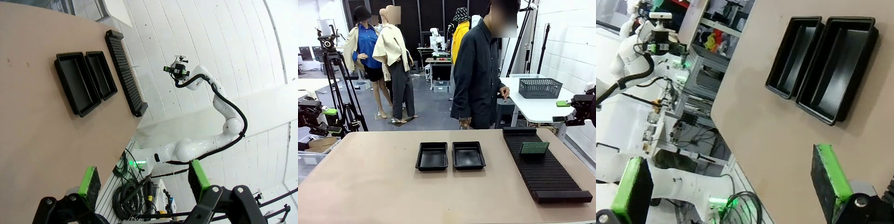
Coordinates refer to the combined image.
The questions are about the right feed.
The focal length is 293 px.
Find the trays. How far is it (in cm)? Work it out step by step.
Position in the image: (837, 69)
Endpoints: (818, 117), (856, 17)
Size in the image = sqrt((856 - 818)^2 + (117 - 17)^2) = 107 px
Actual size ≈ 19.0 cm
Depth = focal length * actual size / size in the image = 293 * 19.0 / 107 = 52.0 cm
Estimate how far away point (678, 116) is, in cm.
268.9
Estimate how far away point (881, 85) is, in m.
0.419
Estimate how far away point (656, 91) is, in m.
3.191
